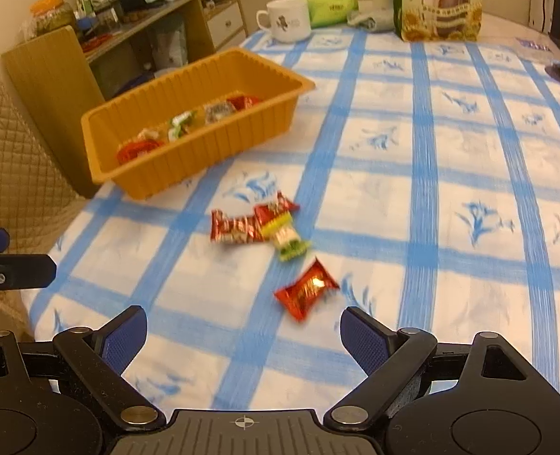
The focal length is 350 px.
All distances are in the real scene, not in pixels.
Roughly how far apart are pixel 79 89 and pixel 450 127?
89.4 cm

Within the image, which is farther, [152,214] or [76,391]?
[152,214]

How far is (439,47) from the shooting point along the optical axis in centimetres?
59.0

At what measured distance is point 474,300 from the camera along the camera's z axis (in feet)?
0.867

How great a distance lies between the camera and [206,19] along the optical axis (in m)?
1.168

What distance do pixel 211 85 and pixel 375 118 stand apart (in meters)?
0.258

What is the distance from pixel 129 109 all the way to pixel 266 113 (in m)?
0.228

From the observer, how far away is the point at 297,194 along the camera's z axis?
0.372 meters

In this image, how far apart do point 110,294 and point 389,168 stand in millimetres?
320

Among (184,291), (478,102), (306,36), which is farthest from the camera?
(306,36)

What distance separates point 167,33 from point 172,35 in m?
0.023

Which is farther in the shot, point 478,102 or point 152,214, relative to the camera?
point 478,102

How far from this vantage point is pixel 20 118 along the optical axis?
770 mm

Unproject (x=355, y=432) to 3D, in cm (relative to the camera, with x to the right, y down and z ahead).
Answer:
(1.4, 3.6, 5.5)

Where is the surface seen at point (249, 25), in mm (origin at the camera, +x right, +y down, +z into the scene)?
(-122, -923, 1455)

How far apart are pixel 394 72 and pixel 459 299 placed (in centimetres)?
41.0

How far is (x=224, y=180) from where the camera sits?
1.323 feet

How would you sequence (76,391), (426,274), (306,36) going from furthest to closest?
(306,36) → (426,274) → (76,391)

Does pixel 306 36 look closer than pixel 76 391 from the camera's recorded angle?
No

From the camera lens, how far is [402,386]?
68 millimetres

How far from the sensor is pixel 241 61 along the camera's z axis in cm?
51.5

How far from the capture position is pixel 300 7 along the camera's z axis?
61.7cm

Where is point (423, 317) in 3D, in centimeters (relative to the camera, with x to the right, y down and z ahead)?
(11.5, 7.1, 26.3)
